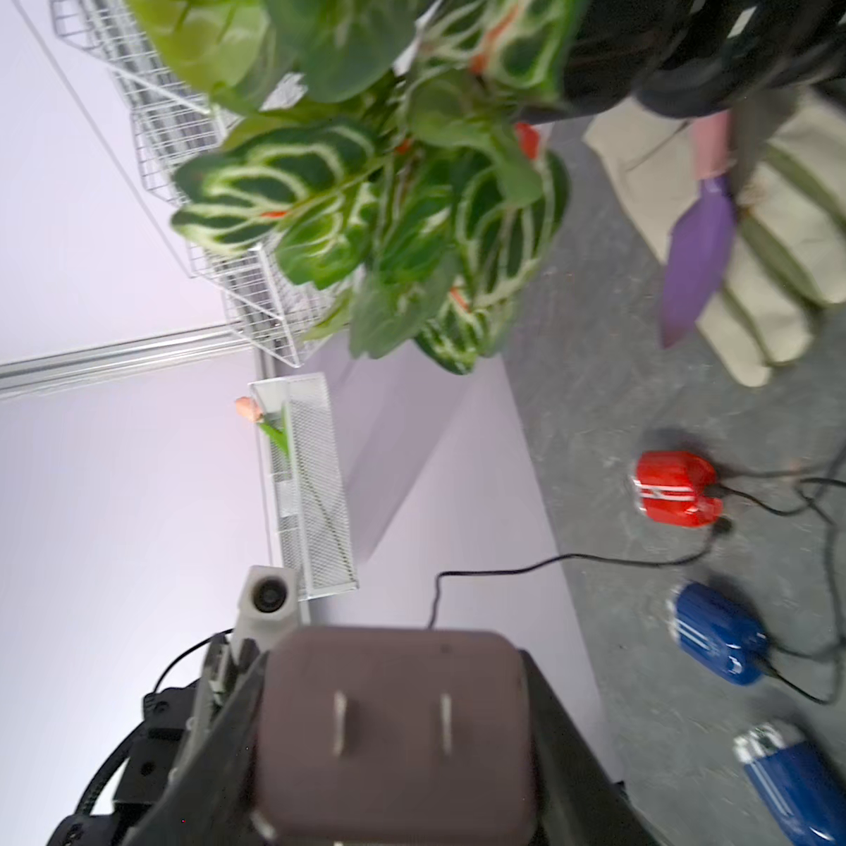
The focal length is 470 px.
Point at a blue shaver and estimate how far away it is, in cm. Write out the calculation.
Location: (813, 808)
Endpoints: (770, 812), (828, 771)
Apparent size = √((828 − 770)² + (812 − 771)²) = 71 px
True size ≈ 4.6 cm
Depth = focal length × true size / apparent size = 470 × 4.6 / 71 = 30.5 cm
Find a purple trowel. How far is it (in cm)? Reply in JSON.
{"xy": [704, 230], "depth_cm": 31.3}
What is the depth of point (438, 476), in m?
0.766
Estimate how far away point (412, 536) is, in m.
0.741
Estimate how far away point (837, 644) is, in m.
0.289
